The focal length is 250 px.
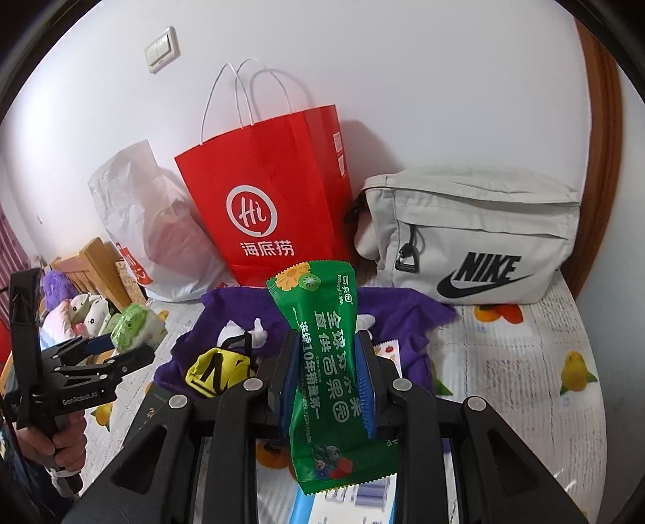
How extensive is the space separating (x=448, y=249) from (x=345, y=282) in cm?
20.2

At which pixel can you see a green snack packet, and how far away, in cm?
(329, 362), 10.9 cm

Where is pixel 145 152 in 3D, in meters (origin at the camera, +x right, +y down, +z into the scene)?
(-0.304, -0.203, 0.293)

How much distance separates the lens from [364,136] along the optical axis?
13.66 inches

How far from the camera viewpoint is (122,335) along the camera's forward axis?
0.582 feet

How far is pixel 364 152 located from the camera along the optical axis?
0.36 meters

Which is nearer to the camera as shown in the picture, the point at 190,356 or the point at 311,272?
the point at 311,272

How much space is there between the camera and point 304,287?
131 millimetres

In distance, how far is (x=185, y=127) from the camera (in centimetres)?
37.6

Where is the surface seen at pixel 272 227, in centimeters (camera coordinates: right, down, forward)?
(-7.9, -6.6, 34.4)

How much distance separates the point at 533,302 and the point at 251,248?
464mm

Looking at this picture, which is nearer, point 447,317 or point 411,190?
point 411,190

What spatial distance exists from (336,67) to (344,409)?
41.2 cm

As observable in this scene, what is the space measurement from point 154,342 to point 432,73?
19.00 inches

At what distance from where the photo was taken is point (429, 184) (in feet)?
0.87

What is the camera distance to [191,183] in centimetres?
32.9

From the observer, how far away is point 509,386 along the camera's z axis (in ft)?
0.72

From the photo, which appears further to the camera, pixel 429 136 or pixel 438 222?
pixel 429 136
